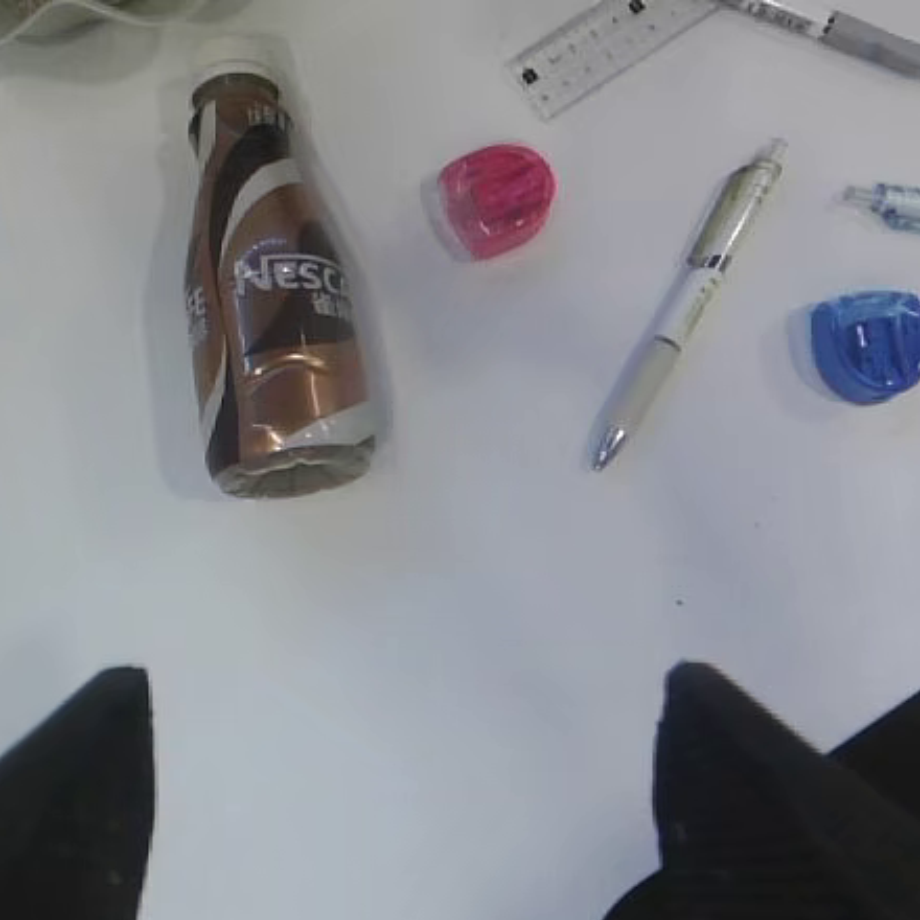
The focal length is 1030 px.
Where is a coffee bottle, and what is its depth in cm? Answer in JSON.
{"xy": [277, 360], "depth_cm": 33.0}
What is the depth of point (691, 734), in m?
0.106
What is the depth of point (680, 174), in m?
0.403
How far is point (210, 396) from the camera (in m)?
0.339
